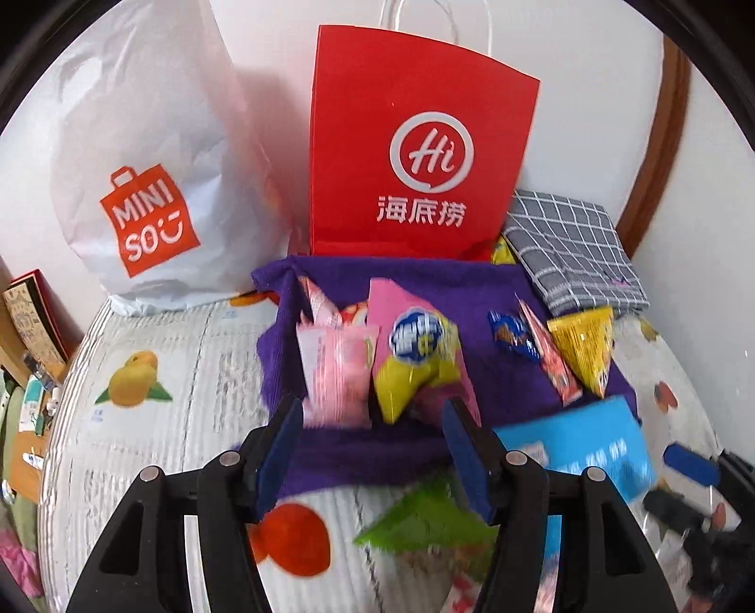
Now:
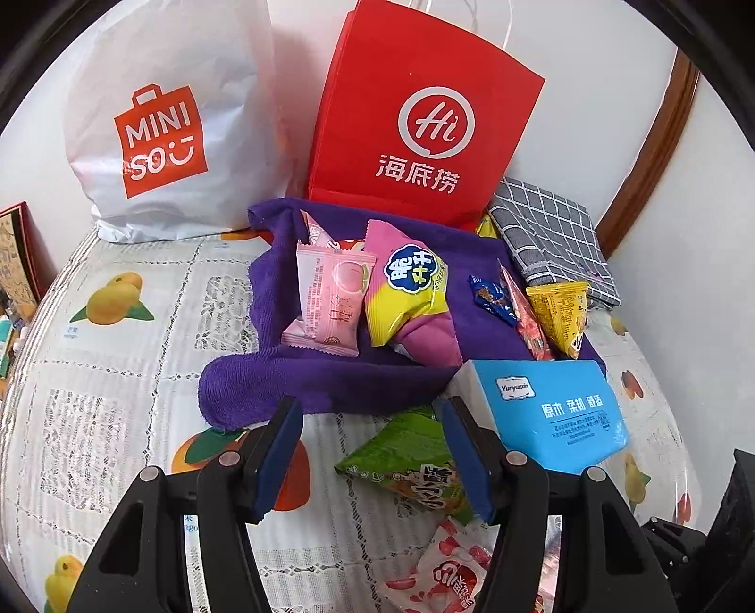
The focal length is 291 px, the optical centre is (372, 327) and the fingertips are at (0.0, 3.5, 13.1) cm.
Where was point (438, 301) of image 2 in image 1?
[447, 369]
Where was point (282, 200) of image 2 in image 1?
[284, 261]
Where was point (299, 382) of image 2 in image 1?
[315, 463]
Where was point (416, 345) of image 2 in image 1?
[430, 411]
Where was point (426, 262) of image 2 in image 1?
[431, 329]
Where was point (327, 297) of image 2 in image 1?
[332, 378]
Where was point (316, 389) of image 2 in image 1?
[332, 467]
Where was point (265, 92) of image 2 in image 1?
[242, 154]
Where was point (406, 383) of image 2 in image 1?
[419, 459]
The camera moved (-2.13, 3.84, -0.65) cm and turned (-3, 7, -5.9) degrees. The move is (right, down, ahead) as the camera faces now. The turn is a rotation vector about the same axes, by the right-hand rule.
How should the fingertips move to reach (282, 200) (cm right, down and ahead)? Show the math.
Match in image 1: (284, 261)
Lens distortion: too large to triangulate
Depth ~ 26.0 cm
Right of the camera ~ -8.9 cm
Down from the camera ~ -12.7 cm
Offset = (right, down, depth) - fingertips = (-8.9, -12.7, 26.0) - (0.0, 3.5, 13.1) = (-8.9, -16.2, 12.9) cm
If I closed now, would that point be between the fingertips? no
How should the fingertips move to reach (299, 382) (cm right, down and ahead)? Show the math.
Match in image 1: (315, 463)
Lens distortion: too large to triangulate
Depth ~ 15.4 cm
Right of the camera ~ -4.0 cm
Down from the camera ~ 3.0 cm
Offset = (right, down, depth) - fingertips = (-4.0, 3.0, 15.4) - (0.0, 3.5, 13.1) = (-4.0, -0.5, 2.3) cm
If I closed now, would that point be between the fingertips? no
